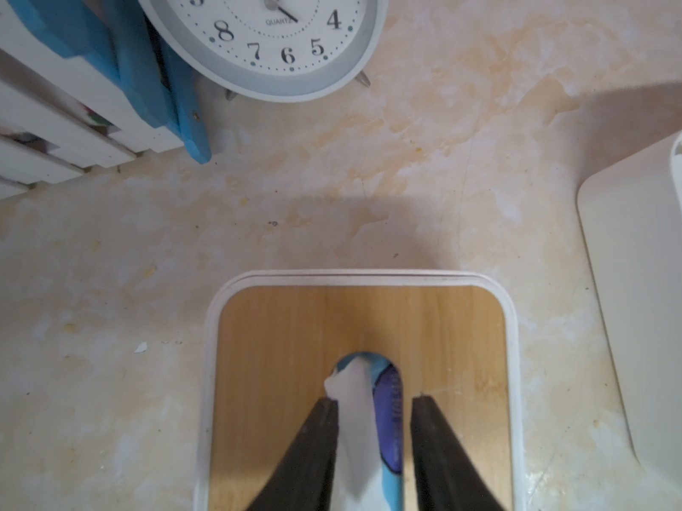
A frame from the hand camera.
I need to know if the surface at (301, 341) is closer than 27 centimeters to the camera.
yep

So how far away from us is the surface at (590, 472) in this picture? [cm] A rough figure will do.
about 15 centimeters

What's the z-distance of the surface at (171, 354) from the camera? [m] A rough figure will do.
about 0.18 meters

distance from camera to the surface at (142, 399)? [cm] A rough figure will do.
about 18 centimeters

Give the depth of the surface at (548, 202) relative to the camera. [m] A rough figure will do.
about 0.17 meters

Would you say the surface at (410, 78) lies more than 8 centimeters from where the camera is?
yep

